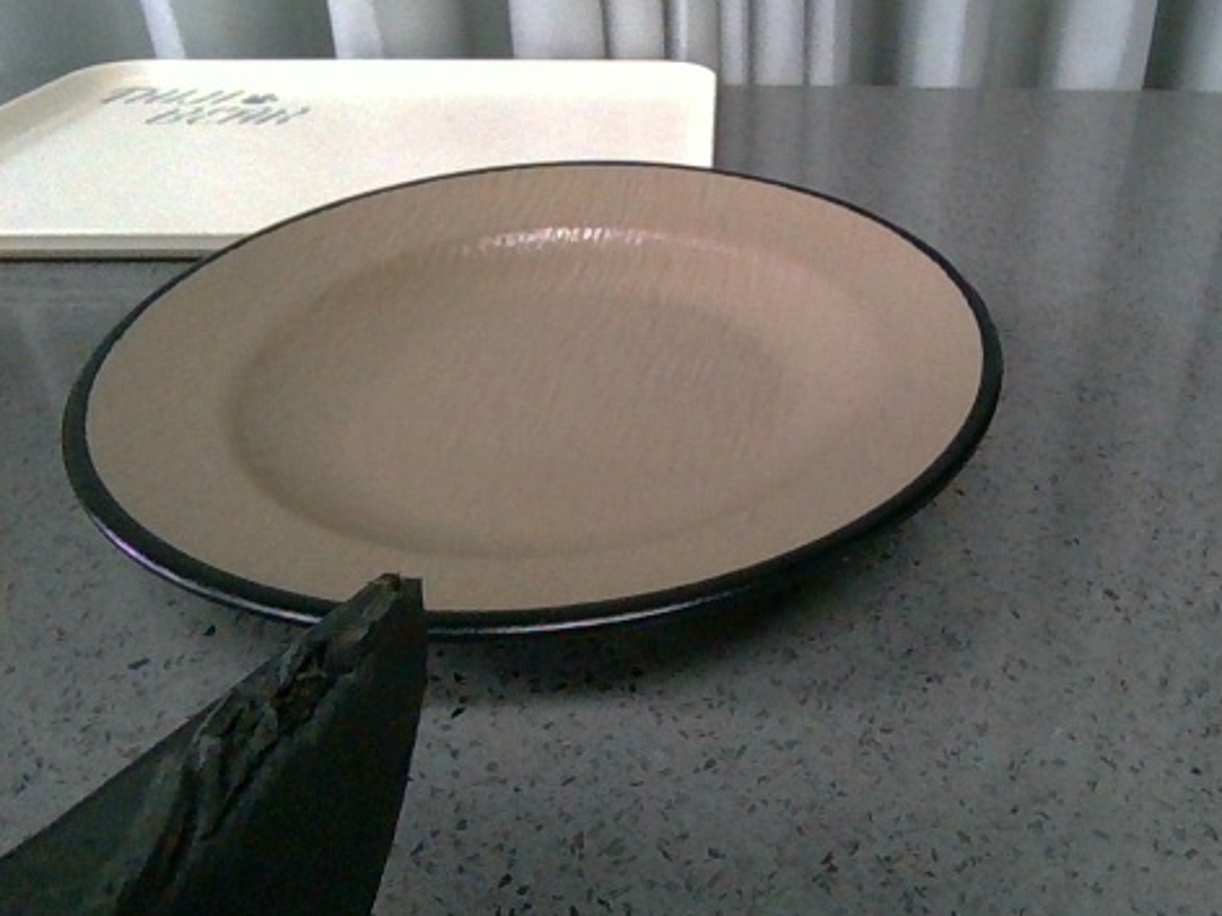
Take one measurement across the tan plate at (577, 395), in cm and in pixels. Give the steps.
Actual span ≈ 21.0 cm
Opposite edges: (67, 430), (999, 368)
Span in pixels = √((999 − 67)² + (430 − 368)²) = 934 px
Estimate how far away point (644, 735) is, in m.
0.213
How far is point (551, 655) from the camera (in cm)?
23.1
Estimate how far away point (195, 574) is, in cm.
18.4
